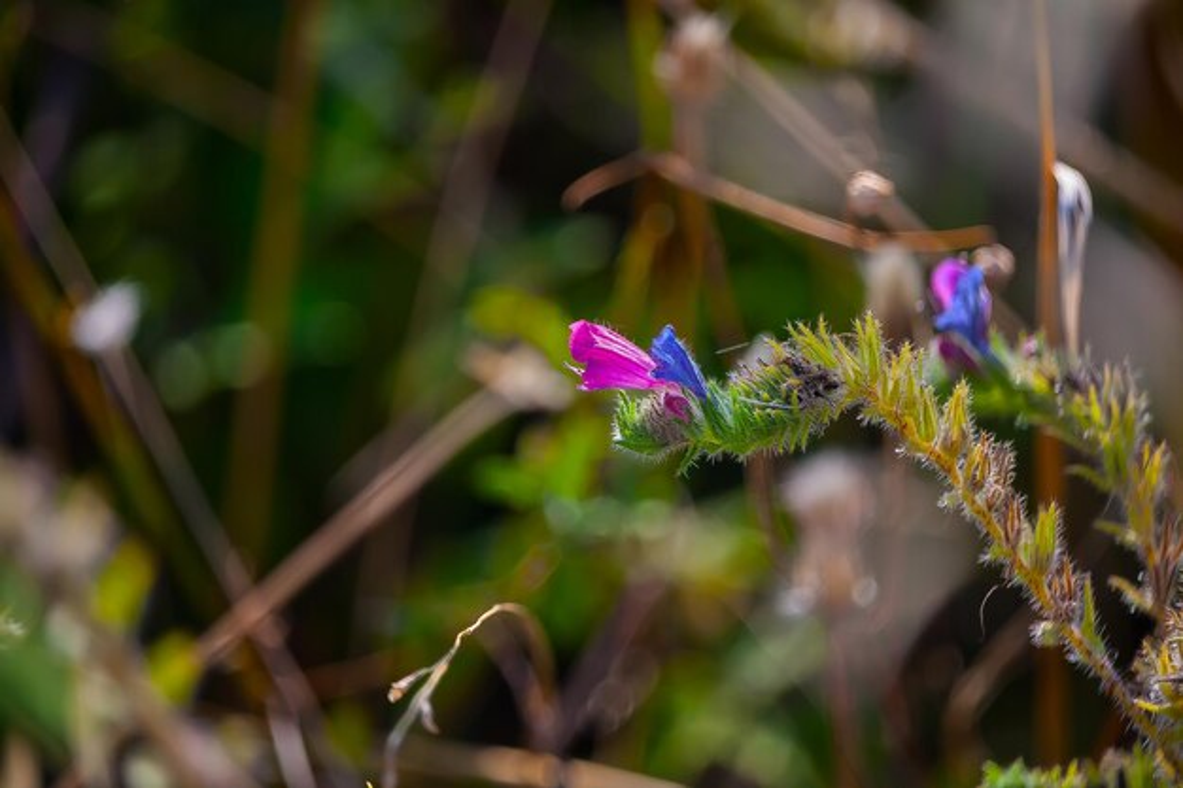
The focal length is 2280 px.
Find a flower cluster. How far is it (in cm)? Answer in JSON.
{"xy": [637, 365], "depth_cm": 33.0}
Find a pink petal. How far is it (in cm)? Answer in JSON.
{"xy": [609, 359], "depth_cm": 33.1}
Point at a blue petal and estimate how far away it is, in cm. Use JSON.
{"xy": [968, 310], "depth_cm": 35.2}
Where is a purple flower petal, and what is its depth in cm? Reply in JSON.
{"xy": [677, 363], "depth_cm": 32.1}
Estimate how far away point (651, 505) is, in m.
0.497
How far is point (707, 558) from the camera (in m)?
0.505
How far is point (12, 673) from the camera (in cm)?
47.9
